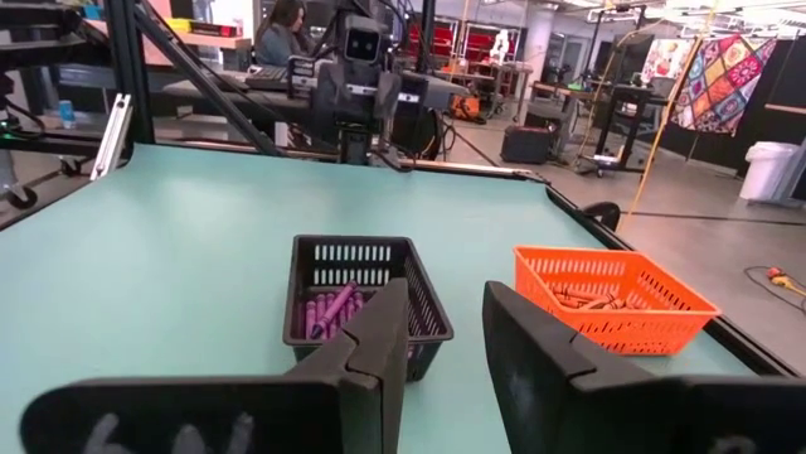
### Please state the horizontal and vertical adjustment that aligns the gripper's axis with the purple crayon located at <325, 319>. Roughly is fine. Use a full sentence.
The horizontal and vertical correction to target the purple crayon located at <325, 319> is 7 centimetres to the left and 12 centimetres down.

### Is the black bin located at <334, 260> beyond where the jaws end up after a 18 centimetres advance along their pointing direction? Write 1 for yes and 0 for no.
1

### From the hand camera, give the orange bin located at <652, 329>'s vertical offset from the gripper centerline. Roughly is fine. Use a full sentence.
In gripper coordinates, the vertical delta from the gripper's pointing axis to the orange bin located at <652, 329> is 14 centimetres down.

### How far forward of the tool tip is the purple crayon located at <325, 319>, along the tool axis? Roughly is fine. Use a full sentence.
Depth-wise, along the approach, the purple crayon located at <325, 319> lies in front of the fingers by 17 centimetres.

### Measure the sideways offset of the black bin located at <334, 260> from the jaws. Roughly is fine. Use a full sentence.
The lateral move that lines the hand up with the black bin located at <334, 260> is 8 centimetres to the left.

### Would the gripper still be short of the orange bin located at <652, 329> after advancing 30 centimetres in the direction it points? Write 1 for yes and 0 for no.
0

